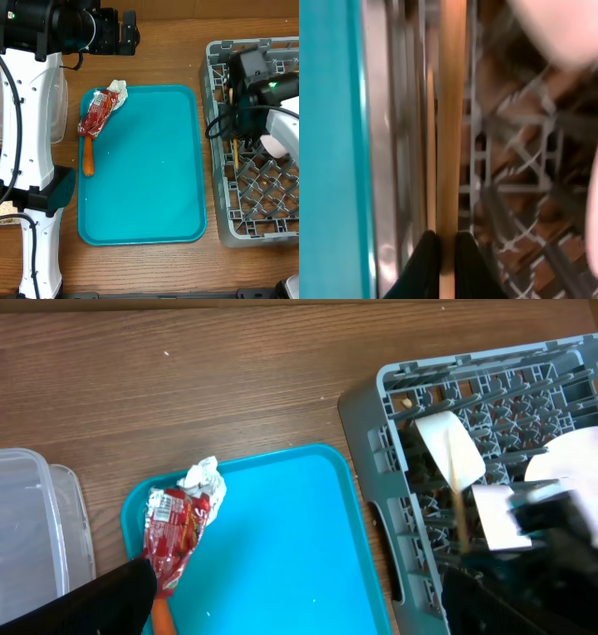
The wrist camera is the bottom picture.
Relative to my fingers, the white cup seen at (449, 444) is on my right.
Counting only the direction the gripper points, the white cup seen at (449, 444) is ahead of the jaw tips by 11.7 in.
